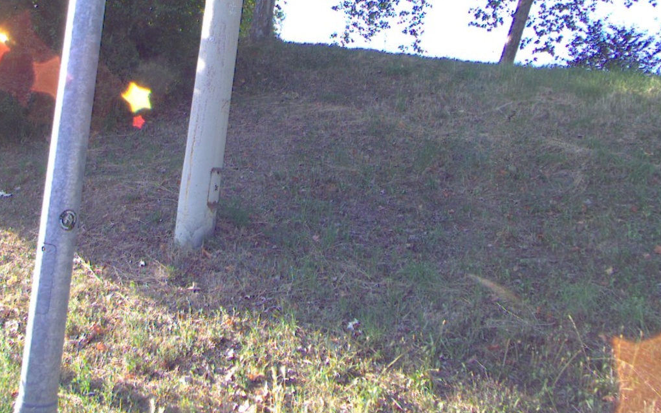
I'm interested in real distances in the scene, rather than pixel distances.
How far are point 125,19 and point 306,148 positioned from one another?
3.71m

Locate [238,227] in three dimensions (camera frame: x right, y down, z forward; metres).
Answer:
(-0.86, 0.19, 5.91)

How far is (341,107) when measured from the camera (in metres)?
10.3

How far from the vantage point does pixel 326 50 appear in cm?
1335

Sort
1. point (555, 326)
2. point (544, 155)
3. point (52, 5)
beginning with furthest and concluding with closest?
1. point (52, 5)
2. point (544, 155)
3. point (555, 326)

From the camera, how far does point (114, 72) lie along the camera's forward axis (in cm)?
930

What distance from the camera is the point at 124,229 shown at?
582 centimetres

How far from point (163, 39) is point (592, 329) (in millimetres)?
7375

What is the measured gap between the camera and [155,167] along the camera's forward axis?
7.43 meters

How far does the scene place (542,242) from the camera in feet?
20.3

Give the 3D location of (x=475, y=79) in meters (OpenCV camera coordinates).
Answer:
(2.43, -2.09, 11.30)

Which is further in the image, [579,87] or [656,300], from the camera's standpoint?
[579,87]

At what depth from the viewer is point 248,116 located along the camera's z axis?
980 centimetres

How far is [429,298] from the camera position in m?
5.00

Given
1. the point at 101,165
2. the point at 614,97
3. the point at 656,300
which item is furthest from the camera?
the point at 614,97

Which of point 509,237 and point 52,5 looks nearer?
point 509,237

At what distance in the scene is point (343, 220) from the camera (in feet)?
21.2

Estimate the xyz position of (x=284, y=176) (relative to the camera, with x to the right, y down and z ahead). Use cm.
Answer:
(-54, -34, 737)

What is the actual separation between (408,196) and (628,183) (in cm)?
247

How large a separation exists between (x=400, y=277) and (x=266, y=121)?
4863mm

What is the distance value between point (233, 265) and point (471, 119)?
541cm

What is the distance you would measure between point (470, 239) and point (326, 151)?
8.70 ft

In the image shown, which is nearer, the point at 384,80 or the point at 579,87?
the point at 579,87
